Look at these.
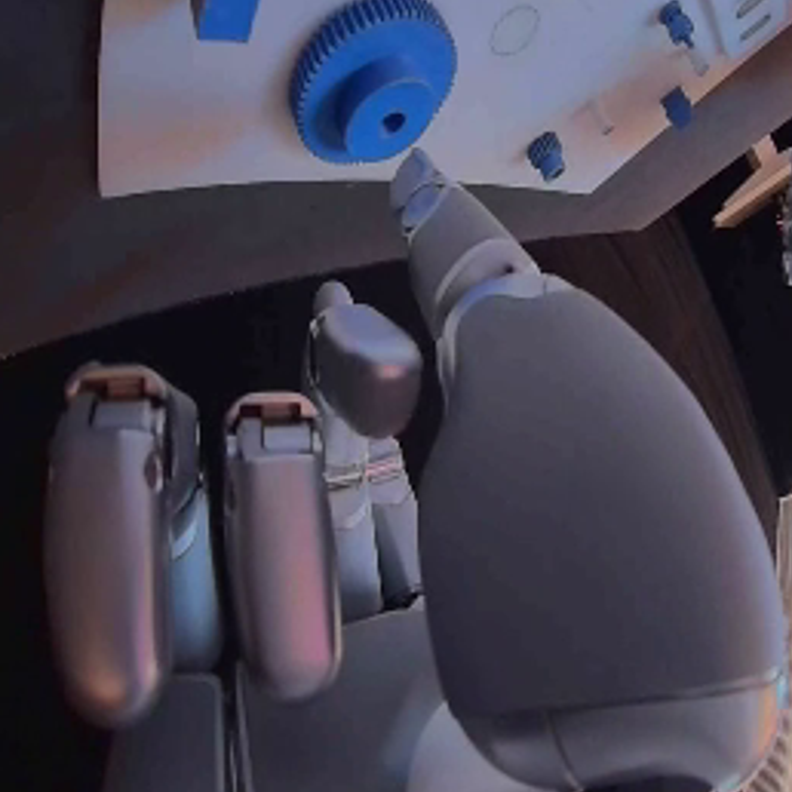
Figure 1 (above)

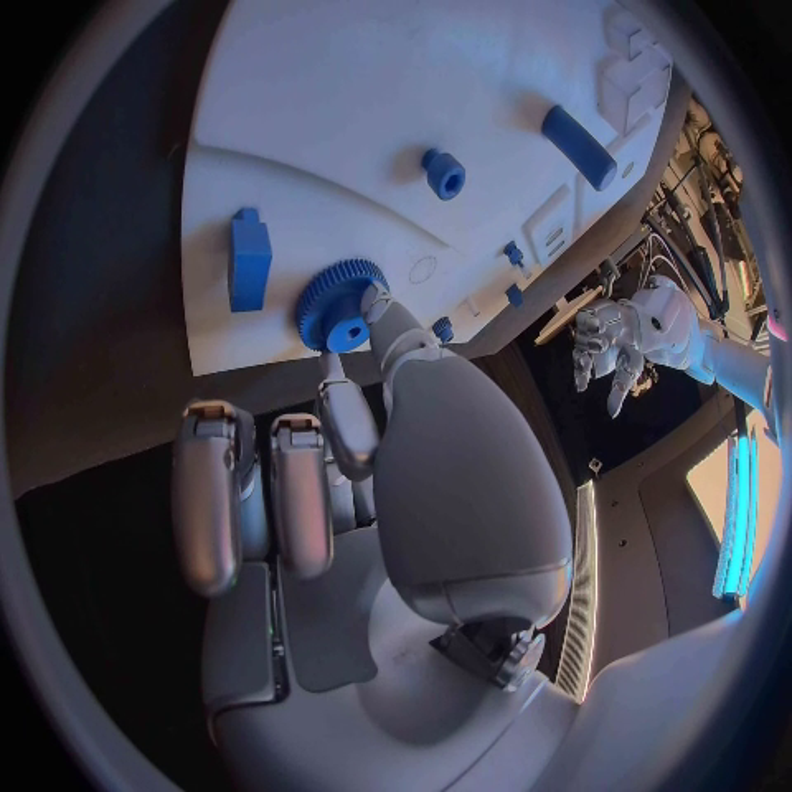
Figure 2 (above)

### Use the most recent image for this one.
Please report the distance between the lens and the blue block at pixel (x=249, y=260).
Looks like 5.5 centimeters.

